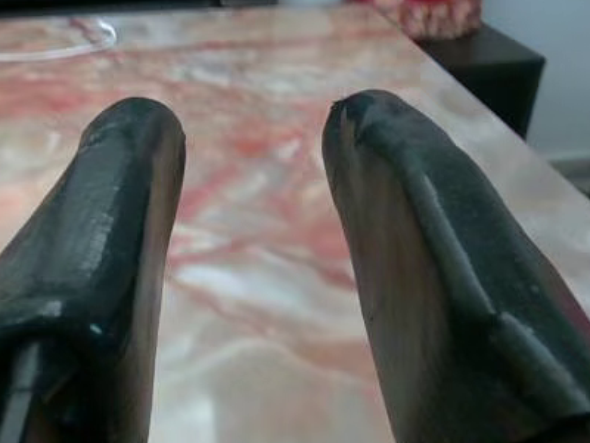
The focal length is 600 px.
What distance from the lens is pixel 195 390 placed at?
0.840 feet

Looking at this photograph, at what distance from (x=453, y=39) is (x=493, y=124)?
0.487 m

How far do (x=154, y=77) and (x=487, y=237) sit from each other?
545 millimetres

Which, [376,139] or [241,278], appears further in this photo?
[241,278]

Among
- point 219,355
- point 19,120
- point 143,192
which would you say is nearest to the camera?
point 143,192

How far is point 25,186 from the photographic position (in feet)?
1.261

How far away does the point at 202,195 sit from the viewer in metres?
0.380

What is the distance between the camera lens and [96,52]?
2.083 feet

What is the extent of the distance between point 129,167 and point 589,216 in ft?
1.170

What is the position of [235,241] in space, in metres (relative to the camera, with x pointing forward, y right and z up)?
(0.340, -0.034, -0.011)

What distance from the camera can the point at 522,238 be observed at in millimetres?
69

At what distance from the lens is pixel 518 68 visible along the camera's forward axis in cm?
86.7

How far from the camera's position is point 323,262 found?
32.7cm

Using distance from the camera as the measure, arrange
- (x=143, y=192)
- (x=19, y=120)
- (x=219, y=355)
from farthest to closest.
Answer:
(x=19, y=120) → (x=219, y=355) → (x=143, y=192)

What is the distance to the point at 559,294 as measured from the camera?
2.82 inches

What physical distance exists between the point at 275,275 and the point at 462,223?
0.254 meters

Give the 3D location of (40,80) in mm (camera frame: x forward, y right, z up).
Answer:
(556, -249, 138)

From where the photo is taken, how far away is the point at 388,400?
0.085 m

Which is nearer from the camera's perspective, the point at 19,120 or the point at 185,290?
the point at 185,290

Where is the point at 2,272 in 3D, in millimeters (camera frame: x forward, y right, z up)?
(70, -36, -6)

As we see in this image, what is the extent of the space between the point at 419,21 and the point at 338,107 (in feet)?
2.889

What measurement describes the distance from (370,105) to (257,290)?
8.85 inches
